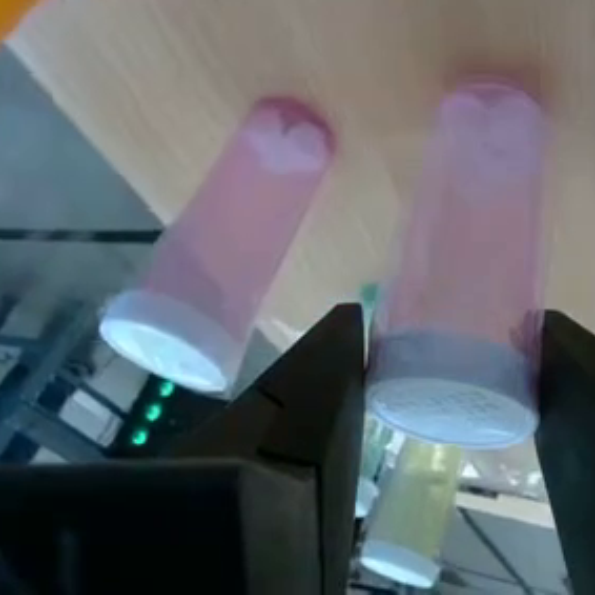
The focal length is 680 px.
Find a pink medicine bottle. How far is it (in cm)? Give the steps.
Position in the image: (465, 238)
Edge pixels: (398, 260), (538, 268)
Span in pixels = sqrt((538 - 398)^2 + (268 - 260)^2) = 140 px
Real span ≈ 2.1 cm
Distance = focal length * real span / span in pixels = 680 * 2.1 / 140 = 10.2 cm
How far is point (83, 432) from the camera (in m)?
2.989
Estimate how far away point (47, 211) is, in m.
2.341
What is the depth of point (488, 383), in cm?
8.8
